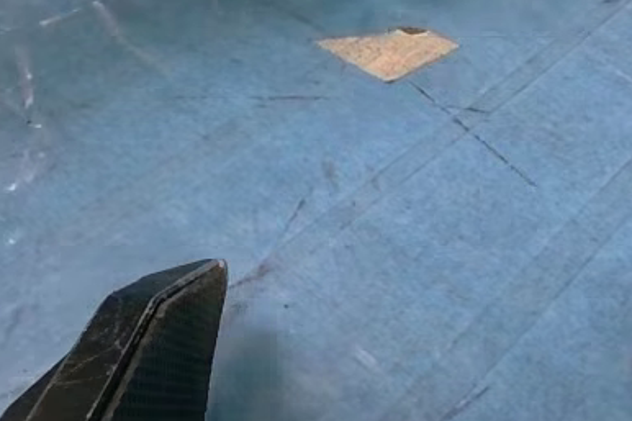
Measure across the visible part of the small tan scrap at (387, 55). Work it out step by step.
True size ≈ 2.9 cm
Edge pixels: (347, 62), (456, 45)
Size in the image = √((456 − 347)² + (62 − 45)²) = 110 px
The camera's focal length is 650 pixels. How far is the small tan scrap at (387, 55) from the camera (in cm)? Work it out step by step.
Distance = focal length × true size / size in the image = 650 × 2.9 / 110 = 17.1 cm
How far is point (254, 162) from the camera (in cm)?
14.4
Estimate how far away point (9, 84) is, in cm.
16.8
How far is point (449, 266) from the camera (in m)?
0.12
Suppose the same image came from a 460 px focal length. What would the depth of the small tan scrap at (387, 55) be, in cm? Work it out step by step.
Distance = focal length × true size / size in the image = 460 × 2.9 / 110 = 12.1 cm
